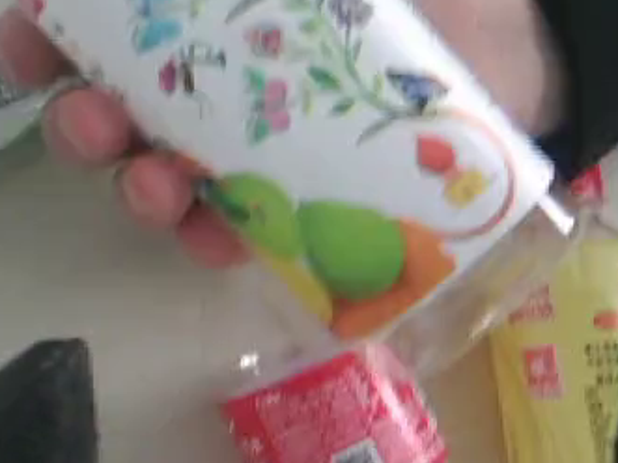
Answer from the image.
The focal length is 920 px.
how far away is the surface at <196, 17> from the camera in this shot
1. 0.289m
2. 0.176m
2.
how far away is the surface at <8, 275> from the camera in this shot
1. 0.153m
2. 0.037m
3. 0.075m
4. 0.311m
4.
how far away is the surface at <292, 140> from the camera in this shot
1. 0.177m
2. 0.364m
1.
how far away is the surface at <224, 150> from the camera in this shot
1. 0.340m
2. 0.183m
2.
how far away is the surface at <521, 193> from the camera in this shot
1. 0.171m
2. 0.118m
1.
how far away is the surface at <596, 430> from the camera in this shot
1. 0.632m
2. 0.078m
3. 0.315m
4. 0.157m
3.
